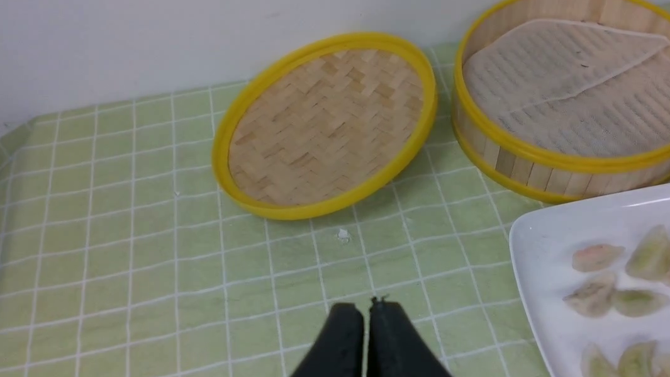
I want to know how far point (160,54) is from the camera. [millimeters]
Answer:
Approximately 693 millimeters.
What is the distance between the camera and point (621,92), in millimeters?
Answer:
Approximately 614 millimeters.
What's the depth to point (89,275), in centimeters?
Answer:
Approximately 59.3 centimeters.
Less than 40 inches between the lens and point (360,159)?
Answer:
Yes.
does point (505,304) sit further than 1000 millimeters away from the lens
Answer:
No.
